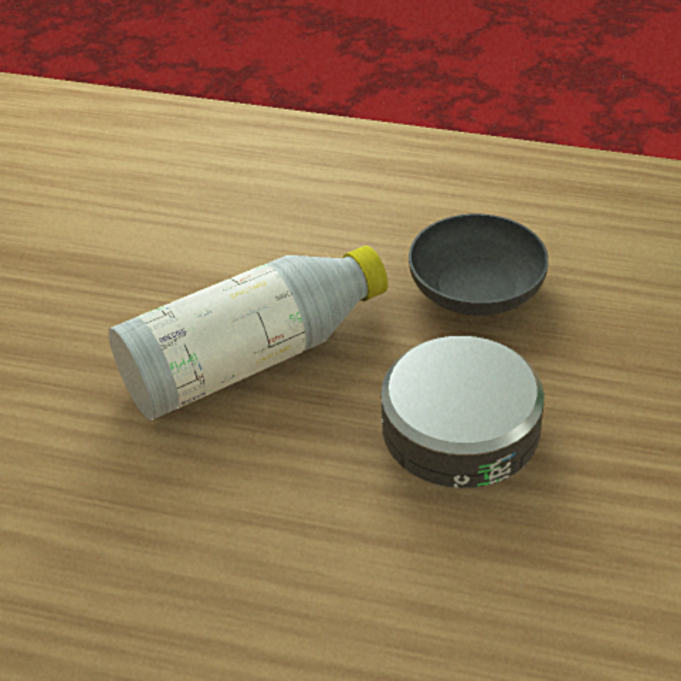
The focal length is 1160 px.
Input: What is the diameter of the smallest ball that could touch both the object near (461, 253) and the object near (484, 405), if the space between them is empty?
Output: 1.4 inches.
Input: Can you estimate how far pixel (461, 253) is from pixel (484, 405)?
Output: 6.3 inches.
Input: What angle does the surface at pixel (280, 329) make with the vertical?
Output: 23°.
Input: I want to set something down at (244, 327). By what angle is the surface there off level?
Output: 47°.
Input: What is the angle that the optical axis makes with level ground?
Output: 44°.
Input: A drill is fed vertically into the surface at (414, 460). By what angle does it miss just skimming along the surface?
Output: 0°.
